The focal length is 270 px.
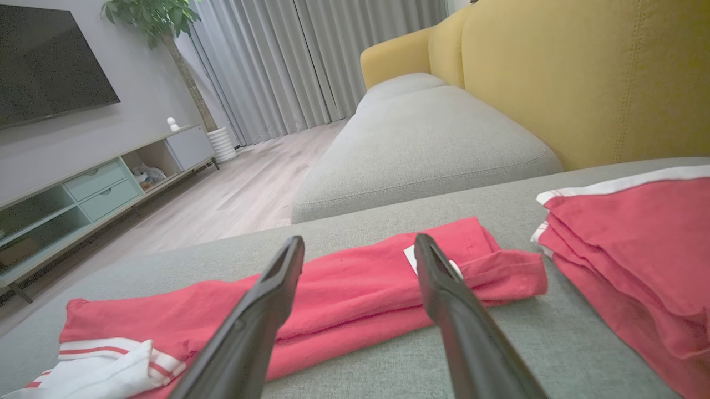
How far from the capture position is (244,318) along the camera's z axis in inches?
2.80

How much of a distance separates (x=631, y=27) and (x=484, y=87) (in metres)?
0.702

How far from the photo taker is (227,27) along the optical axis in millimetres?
3184

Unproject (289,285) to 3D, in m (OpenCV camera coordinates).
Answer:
(-0.021, 0.020, 0.088)

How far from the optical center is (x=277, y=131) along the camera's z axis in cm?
374.8

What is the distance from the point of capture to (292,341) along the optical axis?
7.74 inches

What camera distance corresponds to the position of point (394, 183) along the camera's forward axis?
53.4 cm

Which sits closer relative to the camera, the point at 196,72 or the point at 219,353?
the point at 219,353

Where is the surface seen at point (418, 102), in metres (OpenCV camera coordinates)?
(0.240, -0.452, 1.033)

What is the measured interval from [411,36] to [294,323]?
2.781 m

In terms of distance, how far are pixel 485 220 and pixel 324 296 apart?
0.594 ft

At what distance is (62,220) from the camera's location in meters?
1.669

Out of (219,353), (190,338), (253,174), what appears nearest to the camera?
(219,353)

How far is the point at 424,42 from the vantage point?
7.502 feet

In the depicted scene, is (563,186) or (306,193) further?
(306,193)

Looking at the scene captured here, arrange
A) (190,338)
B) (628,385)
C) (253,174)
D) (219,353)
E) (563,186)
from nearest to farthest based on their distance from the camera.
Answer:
1. (219,353)
2. (628,385)
3. (190,338)
4. (563,186)
5. (253,174)

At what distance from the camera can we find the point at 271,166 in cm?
240.1

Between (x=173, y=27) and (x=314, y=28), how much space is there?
1504 millimetres

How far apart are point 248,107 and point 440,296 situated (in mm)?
4152

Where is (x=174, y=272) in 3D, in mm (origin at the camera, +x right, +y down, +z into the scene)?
(-253, 72, 377)

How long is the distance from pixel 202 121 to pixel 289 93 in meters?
1.105

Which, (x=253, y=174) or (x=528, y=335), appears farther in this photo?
(x=253, y=174)

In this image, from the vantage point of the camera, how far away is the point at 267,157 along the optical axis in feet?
9.207
